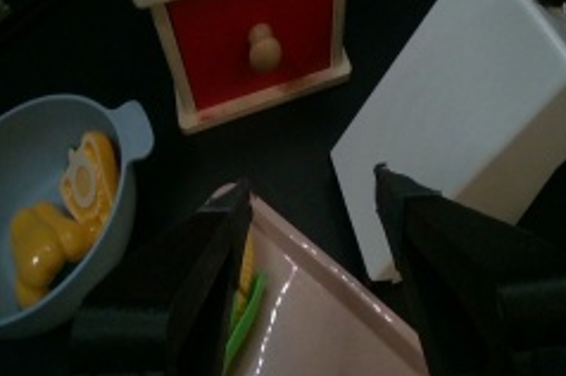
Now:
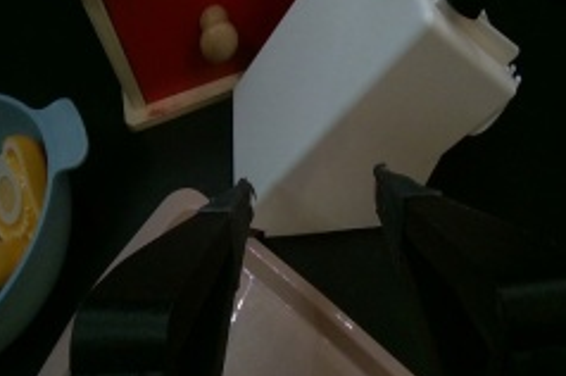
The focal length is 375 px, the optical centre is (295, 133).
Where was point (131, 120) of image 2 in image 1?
[185, 124]
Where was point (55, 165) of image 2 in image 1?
[127, 156]
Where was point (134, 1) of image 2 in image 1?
[195, 18]
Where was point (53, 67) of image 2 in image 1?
[115, 79]
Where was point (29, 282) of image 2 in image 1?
[105, 252]
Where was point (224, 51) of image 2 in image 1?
[269, 63]
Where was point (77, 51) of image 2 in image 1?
[135, 65]
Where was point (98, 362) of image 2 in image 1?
on the gripper
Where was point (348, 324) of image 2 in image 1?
[379, 307]
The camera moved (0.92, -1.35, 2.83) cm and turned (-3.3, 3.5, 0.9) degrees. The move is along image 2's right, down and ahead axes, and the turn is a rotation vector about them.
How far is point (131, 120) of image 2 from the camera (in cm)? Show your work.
In image 1: (185, 124)
Lens distortion: small
With the camera's turn undone = (185, 124) rotated by (3.3, -3.5, -0.9) degrees = (159, 104)
Parallax in x = 159 − 131 = 28 px
Pixels from centre = 159 − 295 = -136 px
Depth = (focal length × move right − pixels from centre × move ahead) / parallax = (375 × 0.92 − (-136) × 2.83) / 28 = (345 − (-384.88)) / 28 = 729.88 / 28 = 26.1 cm
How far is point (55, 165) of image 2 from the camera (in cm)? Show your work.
In image 1: (127, 156)
Lens distortion: small, but non-square pixels can throw off triangulation
Depth ≈ 19.6 cm
